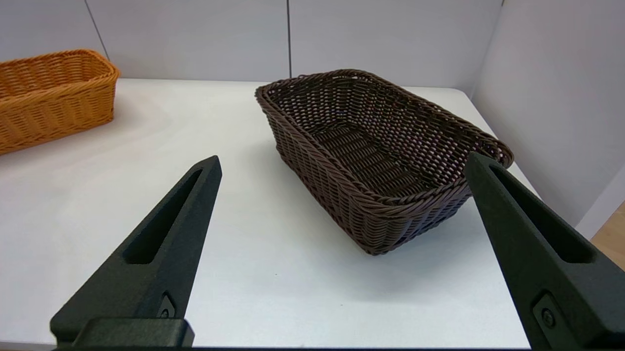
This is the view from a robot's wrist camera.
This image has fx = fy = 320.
which is nearer, the dark basket at column 376, row 146 or the surface at column 125, row 41
A: the dark basket at column 376, row 146 B: the surface at column 125, row 41
Answer: A
Work out how far the surface at column 604, row 197 is from the camera's viewpoint.
A: 225 millimeters B: 355 millimeters
Answer: B
Give me the range from the camera to the orange-tan basket at column 47, row 97.
A: 860 millimeters B: 238 millimeters C: 452 millimeters
Answer: C
Give me the range from the camera to the surface at column 143, row 57.
A: 662 millimeters B: 1303 millimeters
Answer: A
Please compare the surface at column 601, row 106 and the surface at column 524, row 202 and say which is nearer to the camera.
A: the surface at column 524, row 202 B: the surface at column 601, row 106
Answer: A
What's the as-the-crow-flies distance from the orange-tan basket at column 47, row 97 to the dark basket at column 376, row 146?
A: 1469 millimeters B: 838 millimeters C: 478 millimeters D: 273 millimeters
Answer: C
Camera-to-surface at column 465, row 97 range?
A: 155 millimeters B: 610 millimeters C: 78 millimeters D: 308 millimeters
Answer: B
